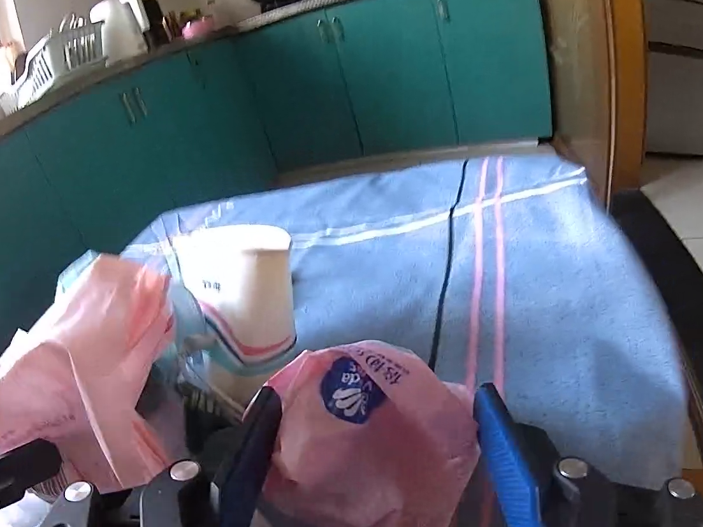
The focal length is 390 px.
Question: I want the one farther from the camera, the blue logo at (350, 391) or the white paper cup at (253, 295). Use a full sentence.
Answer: Out of the blue logo at (350, 391) and the white paper cup at (253, 295), the one further from the camera is the white paper cup.

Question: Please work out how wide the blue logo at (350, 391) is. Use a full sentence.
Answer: The span of the blue logo at (350, 391) from edge to edge is 1.6 cm.

